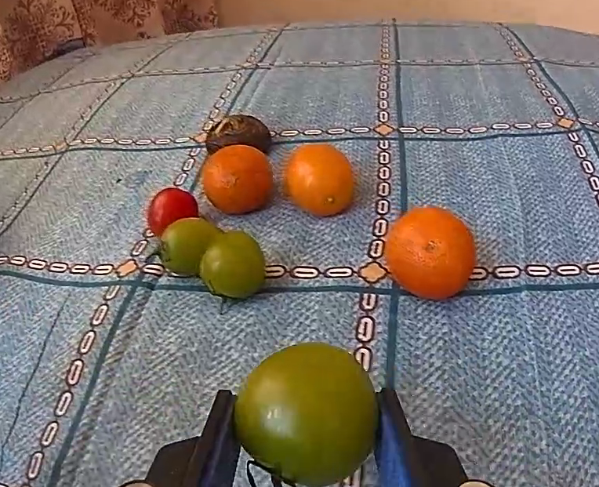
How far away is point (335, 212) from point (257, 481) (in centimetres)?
14.1

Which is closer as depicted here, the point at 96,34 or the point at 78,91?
the point at 78,91

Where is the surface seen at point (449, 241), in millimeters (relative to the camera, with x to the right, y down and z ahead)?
(60, -1, 189)

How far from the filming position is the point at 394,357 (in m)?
0.185

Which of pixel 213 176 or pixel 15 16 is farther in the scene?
pixel 15 16

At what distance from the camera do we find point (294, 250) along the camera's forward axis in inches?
9.35

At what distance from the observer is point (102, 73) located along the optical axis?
466 mm

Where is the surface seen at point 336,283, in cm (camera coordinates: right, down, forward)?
(1.7, 1.8, 21.9)

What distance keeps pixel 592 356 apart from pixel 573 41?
1.316ft

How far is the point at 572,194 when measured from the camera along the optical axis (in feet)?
0.787

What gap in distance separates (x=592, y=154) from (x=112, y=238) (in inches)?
11.60

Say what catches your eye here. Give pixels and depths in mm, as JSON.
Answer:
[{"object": "green tomato", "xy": [307, 414], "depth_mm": 98}]

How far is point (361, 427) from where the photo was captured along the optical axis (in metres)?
0.100

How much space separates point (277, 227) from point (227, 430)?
16.3 centimetres

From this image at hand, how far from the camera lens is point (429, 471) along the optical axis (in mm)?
80

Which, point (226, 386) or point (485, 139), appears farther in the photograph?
point (485, 139)

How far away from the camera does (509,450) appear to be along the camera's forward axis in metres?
0.148

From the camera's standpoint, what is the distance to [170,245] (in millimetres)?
223
